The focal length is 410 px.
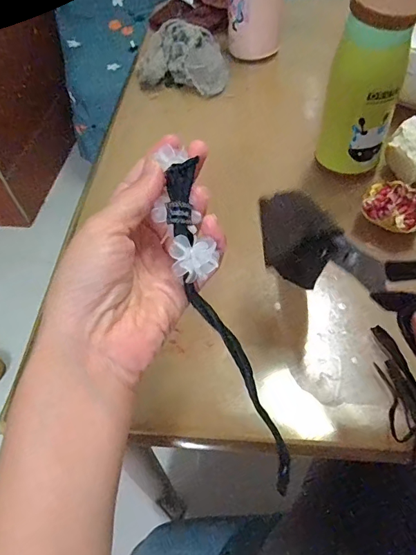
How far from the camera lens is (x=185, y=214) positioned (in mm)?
236

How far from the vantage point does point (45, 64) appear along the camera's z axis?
1401 millimetres

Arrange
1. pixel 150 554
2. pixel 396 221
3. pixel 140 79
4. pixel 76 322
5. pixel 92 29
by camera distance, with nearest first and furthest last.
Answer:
pixel 76 322 < pixel 396 221 < pixel 150 554 < pixel 140 79 < pixel 92 29

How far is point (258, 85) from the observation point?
0.69 metres

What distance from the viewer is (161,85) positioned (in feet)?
2.05

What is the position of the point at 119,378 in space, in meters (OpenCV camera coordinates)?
(-0.042, 0.048, 0.198)

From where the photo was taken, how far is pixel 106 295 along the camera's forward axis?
0.20m

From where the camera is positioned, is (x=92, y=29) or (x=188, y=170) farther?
(x=92, y=29)

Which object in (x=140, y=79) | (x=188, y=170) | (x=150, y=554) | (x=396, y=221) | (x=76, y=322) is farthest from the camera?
(x=140, y=79)

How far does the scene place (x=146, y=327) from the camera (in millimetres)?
206

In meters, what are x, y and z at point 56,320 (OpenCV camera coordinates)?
(-0.069, 0.019, 0.187)

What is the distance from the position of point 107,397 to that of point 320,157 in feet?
1.24

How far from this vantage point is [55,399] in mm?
189

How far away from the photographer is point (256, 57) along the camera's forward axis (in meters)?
0.66

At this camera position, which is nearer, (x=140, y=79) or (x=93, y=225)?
(x=93, y=225)

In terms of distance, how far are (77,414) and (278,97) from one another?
0.67 meters

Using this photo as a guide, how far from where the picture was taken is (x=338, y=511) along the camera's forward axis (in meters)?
0.50

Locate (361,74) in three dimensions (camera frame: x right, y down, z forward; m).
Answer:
(0.147, -0.194, 0.396)

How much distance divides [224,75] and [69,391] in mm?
555

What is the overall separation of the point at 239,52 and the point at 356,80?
0.31 m

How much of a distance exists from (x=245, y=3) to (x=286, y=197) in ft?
1.38

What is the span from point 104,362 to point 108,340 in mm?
10

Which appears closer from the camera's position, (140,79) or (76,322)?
(76,322)
